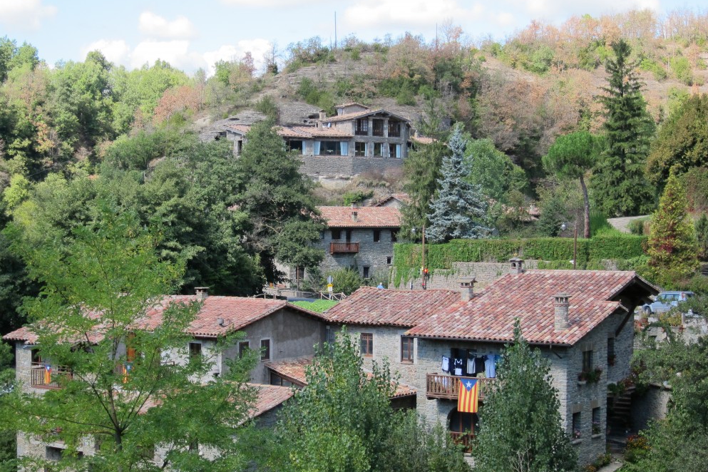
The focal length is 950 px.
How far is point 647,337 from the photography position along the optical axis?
91.8 ft

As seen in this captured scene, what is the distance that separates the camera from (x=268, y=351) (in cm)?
3160

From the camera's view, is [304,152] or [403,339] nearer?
[403,339]

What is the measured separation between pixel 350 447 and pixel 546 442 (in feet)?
16.9

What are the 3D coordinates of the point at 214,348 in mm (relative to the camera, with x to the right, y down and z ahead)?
(-2774, 2241, 18927)

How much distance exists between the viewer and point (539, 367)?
23807mm

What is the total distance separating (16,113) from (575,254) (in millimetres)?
49443

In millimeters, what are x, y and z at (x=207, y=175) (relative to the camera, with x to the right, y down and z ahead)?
(-8369, -3433, 54019)

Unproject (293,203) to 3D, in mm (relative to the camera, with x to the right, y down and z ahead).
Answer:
(-3469, -1857, 54275)

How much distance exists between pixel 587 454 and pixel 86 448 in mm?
15272

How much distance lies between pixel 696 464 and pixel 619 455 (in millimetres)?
5476

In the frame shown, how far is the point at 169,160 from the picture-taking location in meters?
50.1

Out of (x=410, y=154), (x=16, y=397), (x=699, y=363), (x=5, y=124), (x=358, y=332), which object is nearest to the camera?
(x=16, y=397)

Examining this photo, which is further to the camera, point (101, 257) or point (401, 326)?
point (401, 326)

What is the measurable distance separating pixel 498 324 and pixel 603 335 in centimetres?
330

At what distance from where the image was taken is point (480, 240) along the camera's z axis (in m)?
51.6

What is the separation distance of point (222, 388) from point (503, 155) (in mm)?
56988

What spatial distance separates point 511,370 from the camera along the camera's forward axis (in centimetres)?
2351

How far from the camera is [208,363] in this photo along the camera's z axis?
18.8 meters

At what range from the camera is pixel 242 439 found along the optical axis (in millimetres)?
17697

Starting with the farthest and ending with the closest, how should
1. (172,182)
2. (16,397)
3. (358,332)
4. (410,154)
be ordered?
(410,154)
(172,182)
(358,332)
(16,397)

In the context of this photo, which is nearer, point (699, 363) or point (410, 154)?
point (699, 363)

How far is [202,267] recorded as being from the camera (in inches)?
1779
